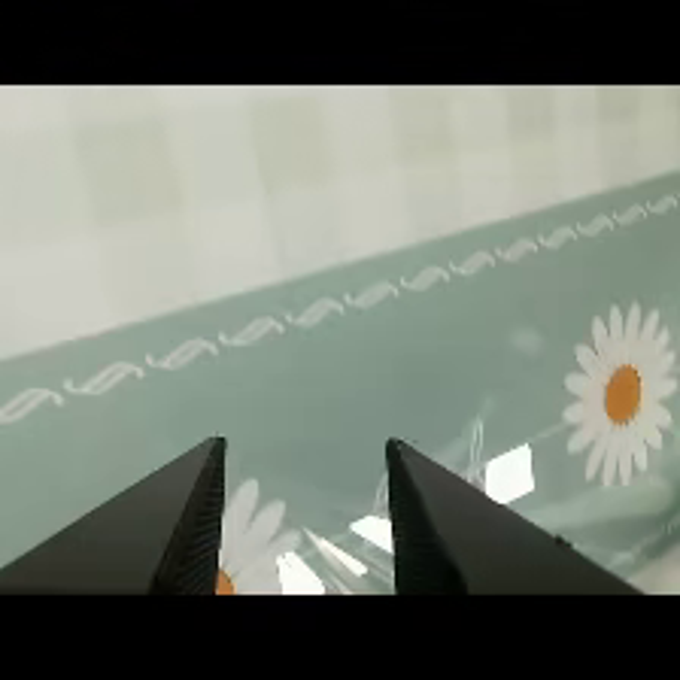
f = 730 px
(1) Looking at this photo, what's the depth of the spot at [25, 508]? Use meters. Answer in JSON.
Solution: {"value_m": 0.288}
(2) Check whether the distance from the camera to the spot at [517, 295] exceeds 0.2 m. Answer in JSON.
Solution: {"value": true}
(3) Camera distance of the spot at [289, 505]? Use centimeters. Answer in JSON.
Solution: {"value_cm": 35.5}
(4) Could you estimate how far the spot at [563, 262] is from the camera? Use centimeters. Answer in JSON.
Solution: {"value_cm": 44.1}
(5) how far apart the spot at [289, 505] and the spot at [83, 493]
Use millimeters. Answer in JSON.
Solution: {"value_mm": 101}
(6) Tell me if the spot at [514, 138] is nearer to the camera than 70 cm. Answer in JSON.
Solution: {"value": true}
